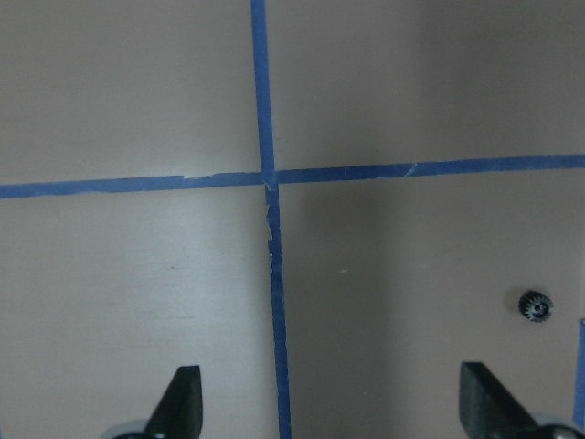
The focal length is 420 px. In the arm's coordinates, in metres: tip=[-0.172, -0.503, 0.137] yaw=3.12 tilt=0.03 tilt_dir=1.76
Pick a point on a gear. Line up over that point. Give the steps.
Gear: at (535, 305)
Where the gripper would land: (311, 268)
Offset right in the image ~ 0.169 m
Offset up in the image ~ -0.033 m
Image right, in the arm's axes = (cos(yaw), sin(yaw)) = (cos(3.12), sin(3.12)) = (-1.000, 0.022)
Image up, in the arm's axes = (-sin(yaw), cos(yaw)) = (-0.022, -1.000)
Move = offset right * image right + offset up * image up = 0.169 * (-1.000, 0.022) + (-0.033) * (-0.022, -1.000) = (-0.168, 0.037) m
Goal = tip + move = (-0.172, -0.503) + (-0.168, 0.037) = (-0.340, -0.466) m
Distance to move = sqrt((-0.168)**2 + 0.037**2) = 0.172 m
Lined up before moving (within 0.02 m)? 0.172 >= 0.02, so no
